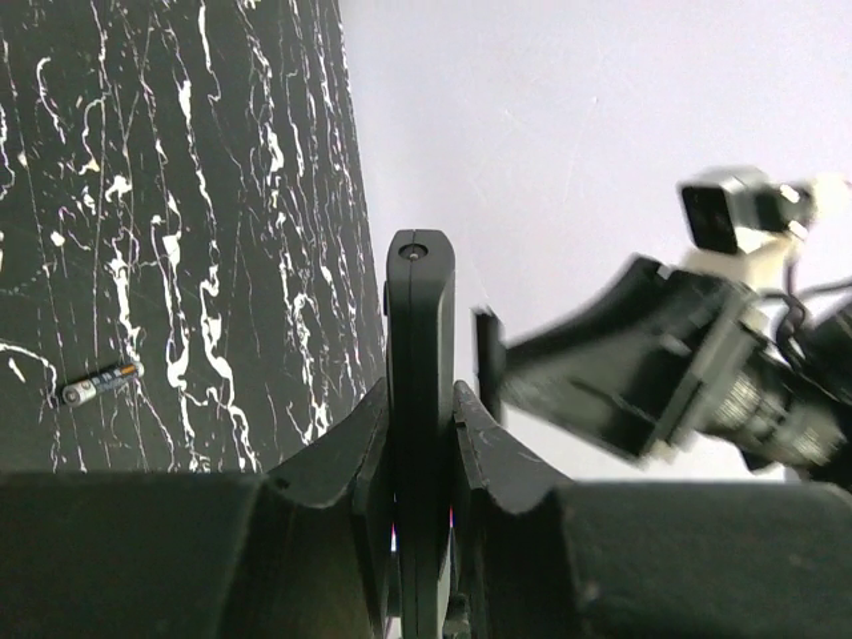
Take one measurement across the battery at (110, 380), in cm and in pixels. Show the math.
Real span: about 4.3 cm
Opposite edges: (63, 399), (143, 368)
Apparent span = sqrt((143 - 63)^2 + (399 - 368)^2) = 86 px
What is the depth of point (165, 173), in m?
0.320
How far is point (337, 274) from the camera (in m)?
0.591
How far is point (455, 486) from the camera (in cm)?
10.4
